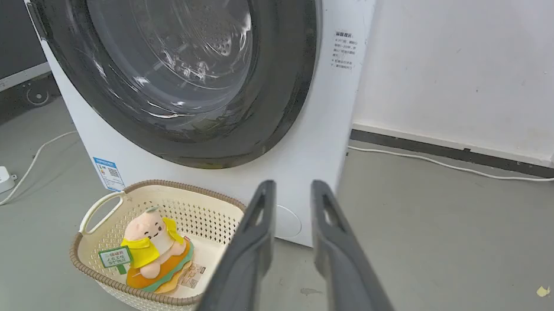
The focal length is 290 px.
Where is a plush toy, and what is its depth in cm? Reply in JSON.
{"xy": [159, 247], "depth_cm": 55.5}
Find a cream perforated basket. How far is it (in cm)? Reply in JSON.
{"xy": [204, 212], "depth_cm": 65.3}
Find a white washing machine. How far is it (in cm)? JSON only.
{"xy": [204, 51], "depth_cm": 49.6}
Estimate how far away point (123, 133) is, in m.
0.57
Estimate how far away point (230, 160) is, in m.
0.51
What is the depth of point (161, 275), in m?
0.56
